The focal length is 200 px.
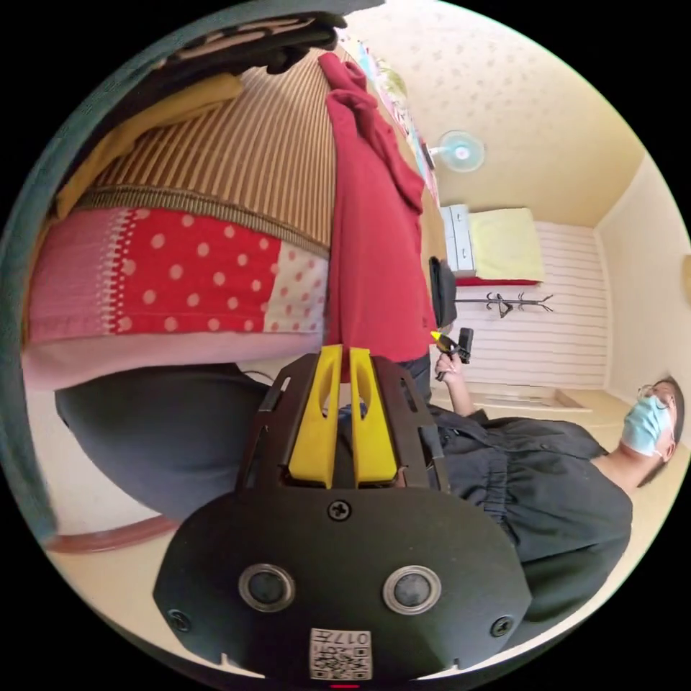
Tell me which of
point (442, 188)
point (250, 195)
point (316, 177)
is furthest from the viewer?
point (442, 188)

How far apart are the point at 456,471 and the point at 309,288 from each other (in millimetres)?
456

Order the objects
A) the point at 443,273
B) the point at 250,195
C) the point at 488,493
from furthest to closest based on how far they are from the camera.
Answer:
the point at 443,273 > the point at 488,493 > the point at 250,195

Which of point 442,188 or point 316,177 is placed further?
point 442,188

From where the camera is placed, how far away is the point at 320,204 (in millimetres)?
233

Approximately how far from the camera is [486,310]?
2933 millimetres

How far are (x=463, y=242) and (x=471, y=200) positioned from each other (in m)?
0.749

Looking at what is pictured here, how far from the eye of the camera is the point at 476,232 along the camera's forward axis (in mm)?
2516

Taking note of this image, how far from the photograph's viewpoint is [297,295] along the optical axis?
0.242m

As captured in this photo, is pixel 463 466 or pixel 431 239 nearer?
pixel 463 466

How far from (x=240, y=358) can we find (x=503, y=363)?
393.2 cm

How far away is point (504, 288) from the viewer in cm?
267.8

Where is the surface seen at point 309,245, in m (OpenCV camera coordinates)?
(-0.048, -0.131, 0.226)

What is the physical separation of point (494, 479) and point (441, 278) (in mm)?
997

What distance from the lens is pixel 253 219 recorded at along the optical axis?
0.510 ft

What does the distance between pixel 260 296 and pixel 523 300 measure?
3756 mm

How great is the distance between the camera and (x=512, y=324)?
8.973ft

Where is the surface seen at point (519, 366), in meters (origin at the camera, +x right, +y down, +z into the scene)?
(2.951, 0.225, 2.788)

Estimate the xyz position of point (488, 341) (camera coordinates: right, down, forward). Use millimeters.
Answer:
(2401, -197, 3022)

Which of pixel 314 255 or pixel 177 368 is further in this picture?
pixel 314 255

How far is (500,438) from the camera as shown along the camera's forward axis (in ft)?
1.427

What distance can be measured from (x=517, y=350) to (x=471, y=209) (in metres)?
2.495

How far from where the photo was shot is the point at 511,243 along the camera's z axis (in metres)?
2.272
